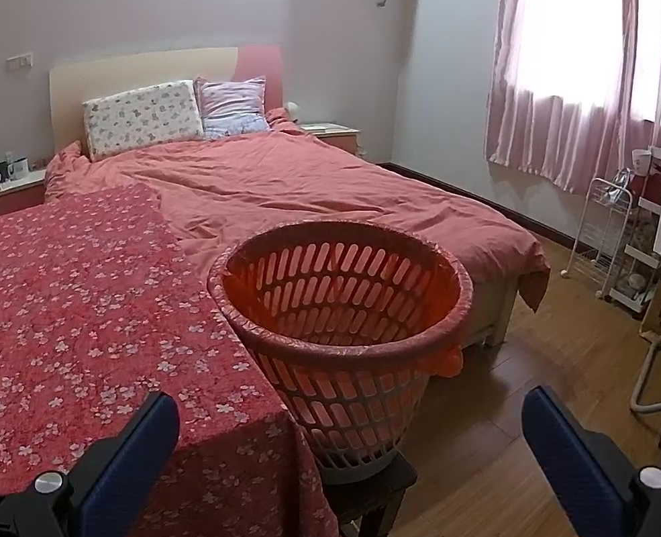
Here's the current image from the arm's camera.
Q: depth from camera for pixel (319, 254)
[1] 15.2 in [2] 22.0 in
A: 2
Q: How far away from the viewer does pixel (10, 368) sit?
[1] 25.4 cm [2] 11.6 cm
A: 1
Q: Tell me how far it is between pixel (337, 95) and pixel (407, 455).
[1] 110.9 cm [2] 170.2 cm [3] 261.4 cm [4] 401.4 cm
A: 3
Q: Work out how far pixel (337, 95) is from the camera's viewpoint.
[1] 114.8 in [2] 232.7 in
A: 1
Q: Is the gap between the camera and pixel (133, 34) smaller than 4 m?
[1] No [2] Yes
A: 2
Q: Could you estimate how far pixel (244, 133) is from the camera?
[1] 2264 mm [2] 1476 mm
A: 1
